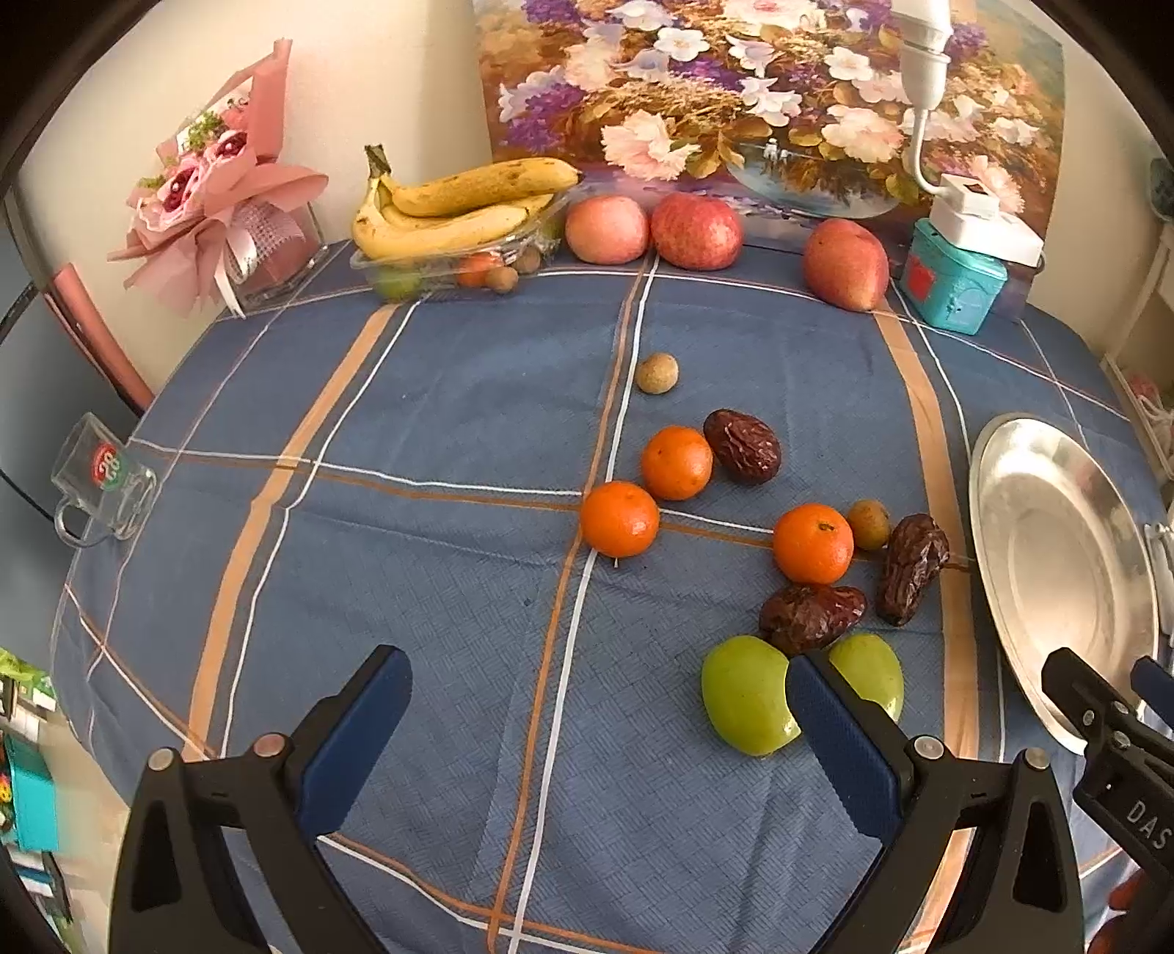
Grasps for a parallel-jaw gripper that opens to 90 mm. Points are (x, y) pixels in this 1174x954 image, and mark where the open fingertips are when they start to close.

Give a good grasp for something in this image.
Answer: [[559, 534], [679, 524]]

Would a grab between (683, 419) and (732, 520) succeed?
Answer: Yes

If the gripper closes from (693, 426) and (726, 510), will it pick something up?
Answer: Yes

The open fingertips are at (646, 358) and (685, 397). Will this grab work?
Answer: Yes

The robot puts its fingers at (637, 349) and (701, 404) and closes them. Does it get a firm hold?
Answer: Yes

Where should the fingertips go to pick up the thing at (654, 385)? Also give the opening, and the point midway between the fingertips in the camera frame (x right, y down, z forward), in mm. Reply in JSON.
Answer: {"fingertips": [[639, 361], [677, 401]], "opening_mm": 42, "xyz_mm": [39, -83, 266]}

